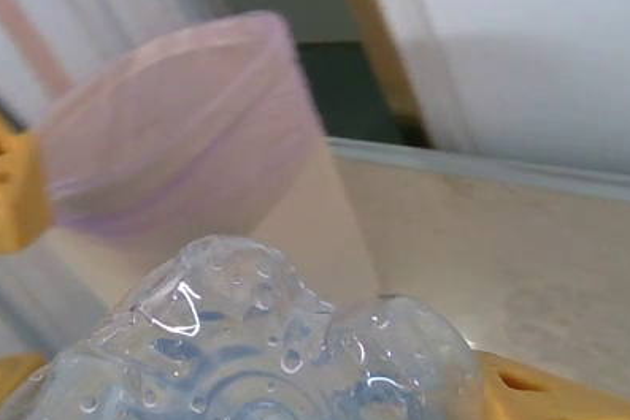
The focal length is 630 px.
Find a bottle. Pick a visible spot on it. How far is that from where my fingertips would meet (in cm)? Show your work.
Where the fingertips would meet: pixel (243, 383), depth ≈ 9.4 cm
Bottle: pixel (234, 408), depth ≈ 6.1 cm
Forward = object depth - fingertip depth = 6.1 - 9.4 = -3.3 cm
Right of the fingertips ≈ -0.1 cm
Down from the fingertips ≈ -0.9 cm
Distance = sqrt(forward^2 + right^2 + down^2) = sqrt((-3.3)^2 + (-0.1)^2 + (-0.9)^2) = 3.4 cm
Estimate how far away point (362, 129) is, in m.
1.004
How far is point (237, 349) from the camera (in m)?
0.067
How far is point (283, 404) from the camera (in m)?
0.061
